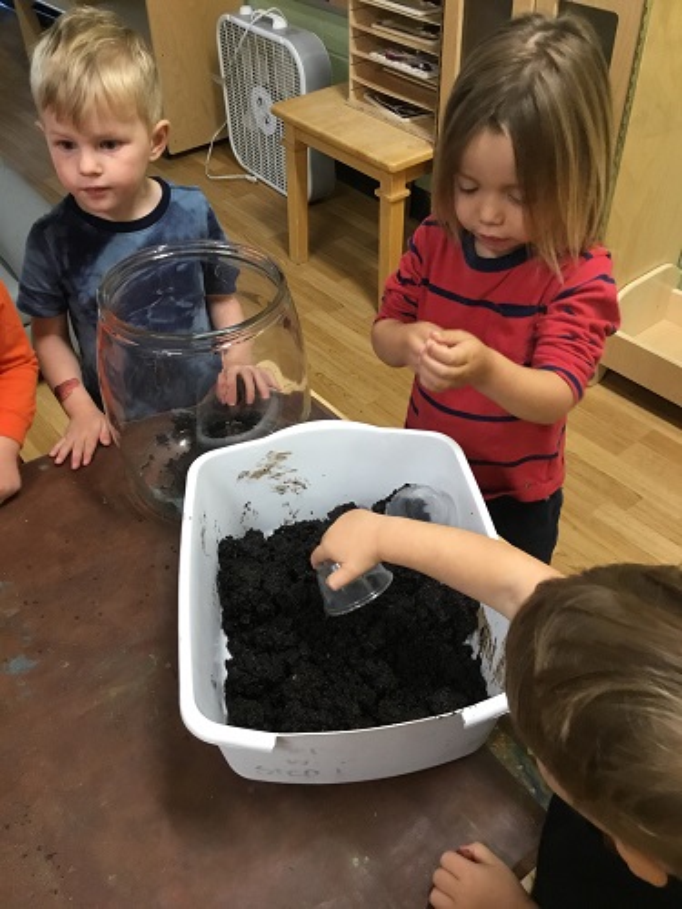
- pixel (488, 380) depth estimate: 4.1 ft
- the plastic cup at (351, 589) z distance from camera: 3.8 ft
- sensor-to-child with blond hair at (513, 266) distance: 4.5 ft
